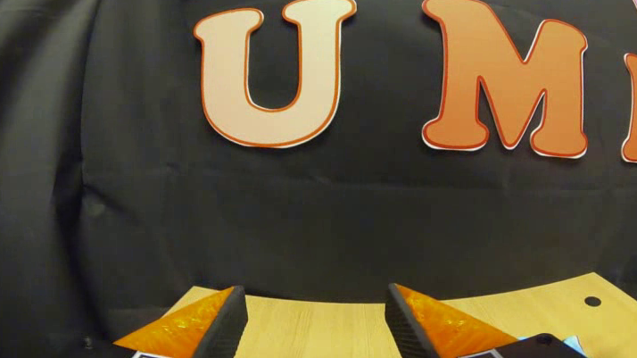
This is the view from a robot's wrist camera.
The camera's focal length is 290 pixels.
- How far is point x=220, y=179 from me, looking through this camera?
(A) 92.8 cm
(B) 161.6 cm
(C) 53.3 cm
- (C)
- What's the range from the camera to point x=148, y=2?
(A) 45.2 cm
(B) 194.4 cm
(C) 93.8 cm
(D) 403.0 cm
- (A)
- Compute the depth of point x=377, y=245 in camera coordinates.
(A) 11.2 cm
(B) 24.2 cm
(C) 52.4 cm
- (C)
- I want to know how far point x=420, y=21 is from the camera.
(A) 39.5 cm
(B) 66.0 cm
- (A)
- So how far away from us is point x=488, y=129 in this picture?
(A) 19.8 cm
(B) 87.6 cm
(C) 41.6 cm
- (C)
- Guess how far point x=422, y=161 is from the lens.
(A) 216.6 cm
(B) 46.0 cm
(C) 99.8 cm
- (B)
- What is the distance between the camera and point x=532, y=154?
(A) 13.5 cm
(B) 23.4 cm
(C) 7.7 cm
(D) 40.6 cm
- (D)
